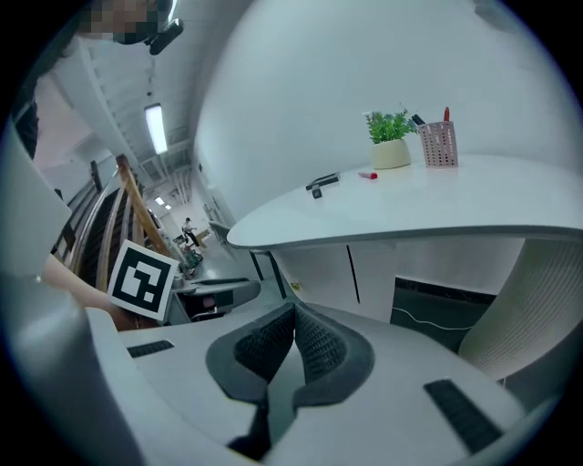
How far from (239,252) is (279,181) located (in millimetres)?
1974

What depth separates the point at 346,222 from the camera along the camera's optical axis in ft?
0.525

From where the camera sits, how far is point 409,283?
2.215ft

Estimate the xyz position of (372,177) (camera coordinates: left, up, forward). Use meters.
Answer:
(-0.189, 0.127, 0.293)

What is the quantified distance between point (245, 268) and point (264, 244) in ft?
6.229

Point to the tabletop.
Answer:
(437, 196)

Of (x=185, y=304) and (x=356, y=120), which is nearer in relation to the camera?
(x=185, y=304)

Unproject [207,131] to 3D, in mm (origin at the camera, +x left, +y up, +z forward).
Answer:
(1234, 1433, 1542)

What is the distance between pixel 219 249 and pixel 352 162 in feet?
12.070

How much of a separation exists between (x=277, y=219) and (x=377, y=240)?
0.208 meters

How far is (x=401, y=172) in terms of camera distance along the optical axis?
0.269 m

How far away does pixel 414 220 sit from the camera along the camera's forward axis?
106mm

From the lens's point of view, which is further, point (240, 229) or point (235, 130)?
point (235, 130)

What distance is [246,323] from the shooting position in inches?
2.73

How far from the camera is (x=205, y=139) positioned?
5.593 feet

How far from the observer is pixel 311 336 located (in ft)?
0.249

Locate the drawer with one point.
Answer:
[319,274]

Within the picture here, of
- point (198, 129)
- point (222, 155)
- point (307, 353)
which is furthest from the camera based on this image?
point (198, 129)

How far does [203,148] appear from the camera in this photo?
76.48 inches
